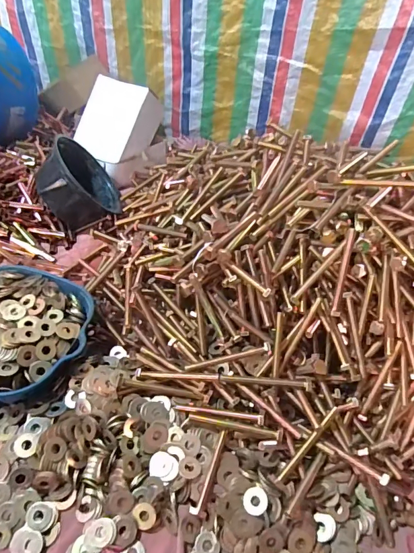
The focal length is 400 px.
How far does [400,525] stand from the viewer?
0.437 meters

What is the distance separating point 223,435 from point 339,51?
79.1 cm

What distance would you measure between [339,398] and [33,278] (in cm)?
43.9

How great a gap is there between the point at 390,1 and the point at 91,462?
91.1cm

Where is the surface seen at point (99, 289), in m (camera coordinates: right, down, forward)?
(-0.159, 0.019, 0.594)

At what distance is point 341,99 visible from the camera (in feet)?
2.971

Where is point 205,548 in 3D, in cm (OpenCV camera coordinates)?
(-0.2, 27.1, 40.0)

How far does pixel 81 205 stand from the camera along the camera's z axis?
0.690 meters

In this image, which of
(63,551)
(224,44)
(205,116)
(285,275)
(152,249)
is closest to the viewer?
(63,551)

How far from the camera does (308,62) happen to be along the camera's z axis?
873 millimetres

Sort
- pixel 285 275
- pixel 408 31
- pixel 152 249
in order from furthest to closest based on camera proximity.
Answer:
1. pixel 408 31
2. pixel 152 249
3. pixel 285 275

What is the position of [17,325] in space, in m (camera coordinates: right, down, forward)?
(-0.233, 0.060, 0.492)

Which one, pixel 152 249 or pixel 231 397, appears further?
pixel 152 249

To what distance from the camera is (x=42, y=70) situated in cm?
110.0

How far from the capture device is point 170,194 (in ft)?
2.225

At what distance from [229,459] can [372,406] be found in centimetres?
18.5

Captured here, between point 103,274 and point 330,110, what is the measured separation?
678 millimetres

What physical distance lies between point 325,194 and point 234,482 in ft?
1.194

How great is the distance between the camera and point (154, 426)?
0.457 metres

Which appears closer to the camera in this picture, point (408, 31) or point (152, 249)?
point (152, 249)

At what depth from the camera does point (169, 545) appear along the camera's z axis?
40.3 cm

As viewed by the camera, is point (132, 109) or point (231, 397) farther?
point (132, 109)

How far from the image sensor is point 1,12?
1022 millimetres
